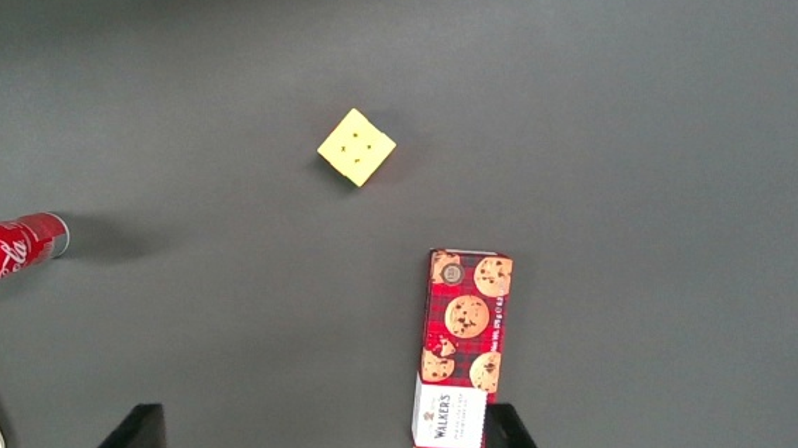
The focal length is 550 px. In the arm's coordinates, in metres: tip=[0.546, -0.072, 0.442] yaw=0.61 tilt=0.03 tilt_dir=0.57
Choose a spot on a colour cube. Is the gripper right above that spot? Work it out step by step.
Colour cube: at (357, 147)
Going straight down, the gripper lands at: (335, 222)
Gap right in the image ≈ 0.025 m
Gap up in the image ≈ 0.081 m
Image right, in the arm's axes = (cos(yaw), sin(yaw)) = (cos(0.61), sin(0.61)) = (0.820, 0.573)
Image up, in the arm's axes = (-sin(yaw), cos(yaw)) = (-0.573, 0.820)
Move = gap right · image right + gap up · image up = 0.025 · (0.820, 0.573) + 0.081 · (-0.573, 0.820) = (-0.026, 0.081) m
Goal = tip + move = (0.546, -0.072) + (-0.026, 0.081) = (0.520, 0.009) m
Length of the move = √((-0.026)² + 0.081²) = 0.085 m
Lined up (within 0.02 m)? 0.085 ≥ 0.02, so no
